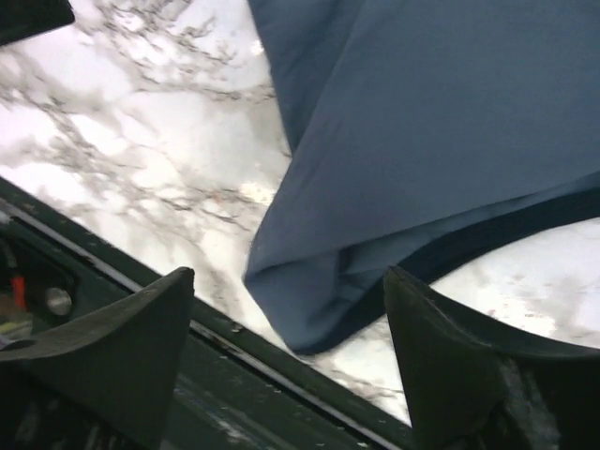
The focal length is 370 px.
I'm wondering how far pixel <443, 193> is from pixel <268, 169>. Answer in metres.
Best guess: 0.127 m.

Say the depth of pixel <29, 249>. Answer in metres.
It's 0.380 m away.

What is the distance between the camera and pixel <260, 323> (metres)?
It's about 0.309 m away.

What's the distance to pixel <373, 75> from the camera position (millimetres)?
The depth is 242 mm.

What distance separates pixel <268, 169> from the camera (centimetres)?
Pixel <268, 169> sits about 28.2 cm away.

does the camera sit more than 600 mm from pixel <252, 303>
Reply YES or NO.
NO.

